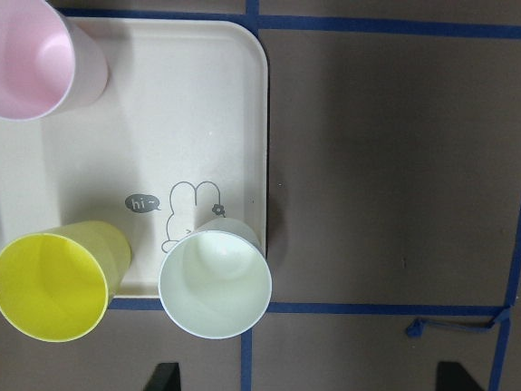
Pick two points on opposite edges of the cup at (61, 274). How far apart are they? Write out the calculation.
True size ≈ 7.7 cm
Edge pixels: (51, 229), (77, 337)
Size in the image = √((77 - 51)² + (337 - 229)²) = 111 px
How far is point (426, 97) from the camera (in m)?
0.340
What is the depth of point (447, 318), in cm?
38.8
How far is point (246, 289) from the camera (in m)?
0.333
